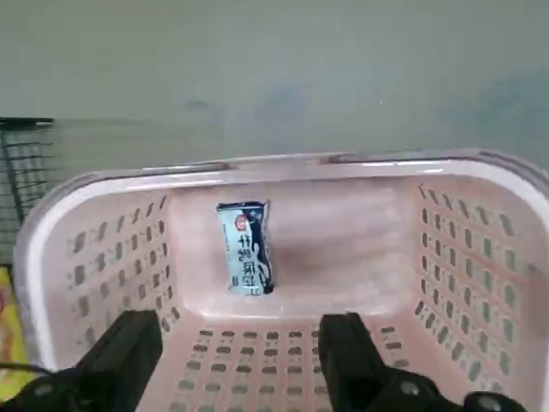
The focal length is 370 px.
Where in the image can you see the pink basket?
[393, 248]

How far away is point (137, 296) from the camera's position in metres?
0.30

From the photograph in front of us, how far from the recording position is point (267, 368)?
0.32 meters

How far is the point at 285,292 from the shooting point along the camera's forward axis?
372mm

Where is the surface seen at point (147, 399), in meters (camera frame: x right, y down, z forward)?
(-0.096, 0.146, 0.276)

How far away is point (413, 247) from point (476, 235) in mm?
104

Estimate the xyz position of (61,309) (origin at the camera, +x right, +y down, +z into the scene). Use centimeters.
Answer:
(-12.6, 6.2, 21.5)

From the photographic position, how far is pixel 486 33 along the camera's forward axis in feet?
1.04

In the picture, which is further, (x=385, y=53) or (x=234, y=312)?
(x=234, y=312)

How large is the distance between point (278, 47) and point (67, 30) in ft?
0.65

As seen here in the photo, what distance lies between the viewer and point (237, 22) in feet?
1.08

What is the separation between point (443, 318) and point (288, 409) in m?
0.14

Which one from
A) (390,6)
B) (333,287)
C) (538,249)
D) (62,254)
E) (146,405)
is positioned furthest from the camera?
(333,287)

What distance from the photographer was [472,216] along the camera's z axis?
0.25 meters

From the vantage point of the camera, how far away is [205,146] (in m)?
0.35

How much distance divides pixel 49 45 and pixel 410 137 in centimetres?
35.0

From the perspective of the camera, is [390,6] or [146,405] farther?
[390,6]

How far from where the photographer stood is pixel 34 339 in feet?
0.67
